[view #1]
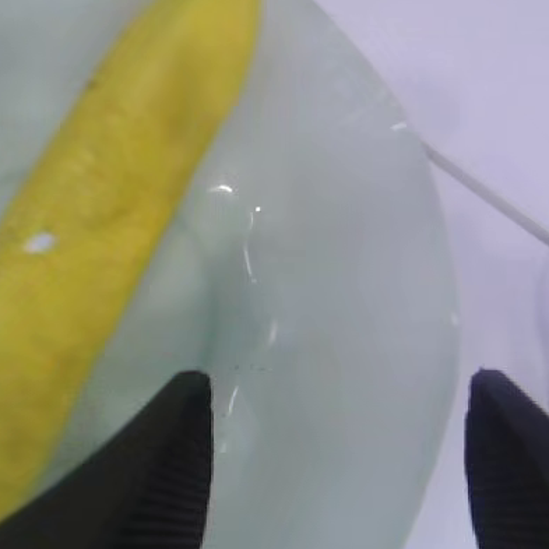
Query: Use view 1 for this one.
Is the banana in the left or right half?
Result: left
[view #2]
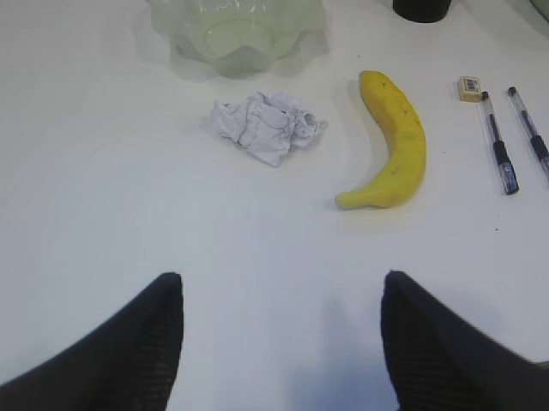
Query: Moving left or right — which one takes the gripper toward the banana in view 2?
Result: right
